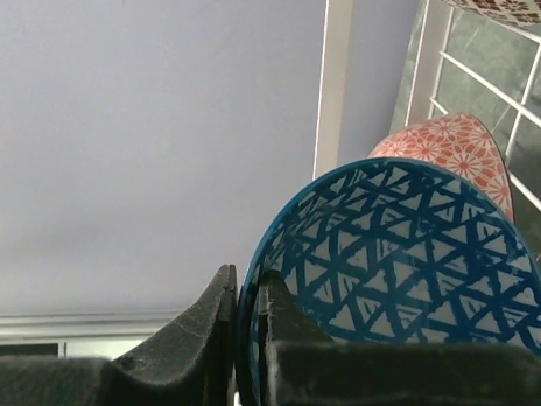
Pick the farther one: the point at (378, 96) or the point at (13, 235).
point at (13, 235)
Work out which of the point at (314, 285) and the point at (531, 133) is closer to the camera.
point at (314, 285)
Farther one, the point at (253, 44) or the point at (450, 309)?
point at (253, 44)
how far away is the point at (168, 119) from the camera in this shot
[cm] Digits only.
49.6
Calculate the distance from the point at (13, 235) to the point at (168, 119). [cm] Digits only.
27.0
